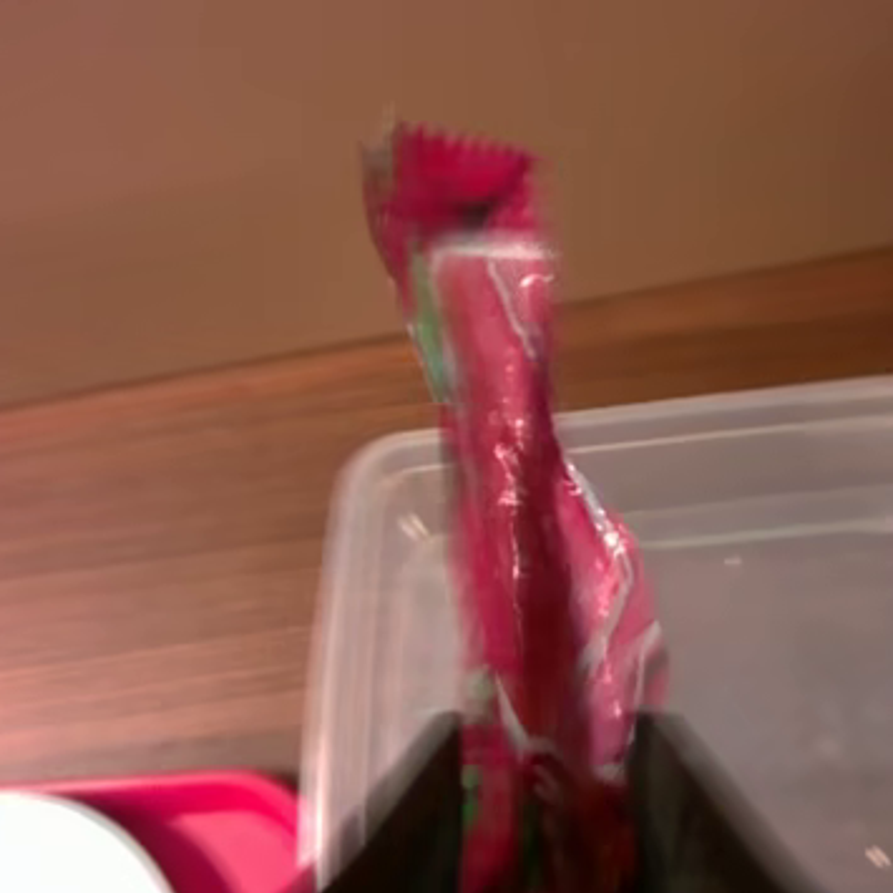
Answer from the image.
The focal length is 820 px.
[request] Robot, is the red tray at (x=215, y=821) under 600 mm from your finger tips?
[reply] yes
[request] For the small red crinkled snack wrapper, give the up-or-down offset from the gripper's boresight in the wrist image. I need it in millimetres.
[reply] 16 up
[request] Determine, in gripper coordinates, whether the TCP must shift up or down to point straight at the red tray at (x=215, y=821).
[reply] down
